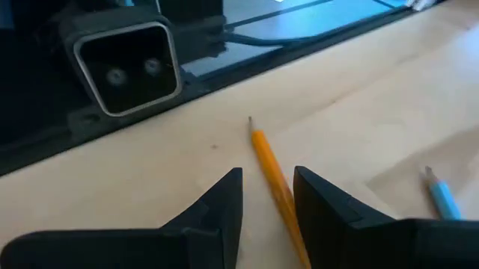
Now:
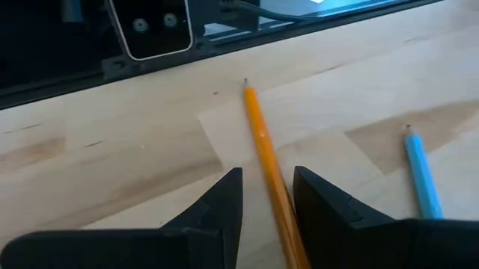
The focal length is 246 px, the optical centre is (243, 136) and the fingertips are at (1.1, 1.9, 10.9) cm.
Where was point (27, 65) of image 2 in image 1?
out of view
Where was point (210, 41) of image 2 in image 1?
[196, 77]
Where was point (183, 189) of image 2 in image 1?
out of view
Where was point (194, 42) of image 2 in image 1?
[180, 84]
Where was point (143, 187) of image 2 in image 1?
out of view
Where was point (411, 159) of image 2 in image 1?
[442, 211]
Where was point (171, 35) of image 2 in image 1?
[154, 81]
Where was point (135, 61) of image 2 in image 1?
[112, 117]
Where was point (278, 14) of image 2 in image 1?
[266, 40]
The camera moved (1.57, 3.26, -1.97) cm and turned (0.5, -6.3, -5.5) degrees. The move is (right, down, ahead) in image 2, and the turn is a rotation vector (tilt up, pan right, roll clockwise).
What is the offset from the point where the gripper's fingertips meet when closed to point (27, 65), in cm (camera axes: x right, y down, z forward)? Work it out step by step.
Same point in image 1: out of view, so can't triangulate
Depth ≈ 15.9 cm
Right of the camera ≈ -14.2 cm
Down from the camera ≈ -4.7 cm
Offset = (right, down, depth) - fingertips = (-14.2, -4.7, 15.9) - (1.1, 1.9, 10.9) = (-15.3, -6.6, 5.0) cm
Between the fingers? no
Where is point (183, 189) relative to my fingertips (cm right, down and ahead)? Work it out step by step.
Same point in image 1: out of view, so can't triangulate
Depth ≈ 10.9 cm
Right of the camera = (x - centre x) * depth / focal length = (183 - 243) * 10.9 / 246 = -2.7 cm
Down from the camera = (y - centre y) * depth / focal length = (189 - 136) * 10.9 / 246 = 2.3 cm
Offset = (right, down, depth) - fingertips = (-2.7, 2.3, 10.9) - (1.1, 1.9, 10.9) = (-3.8, 0.4, 0.0) cm
Between the fingers? maybe
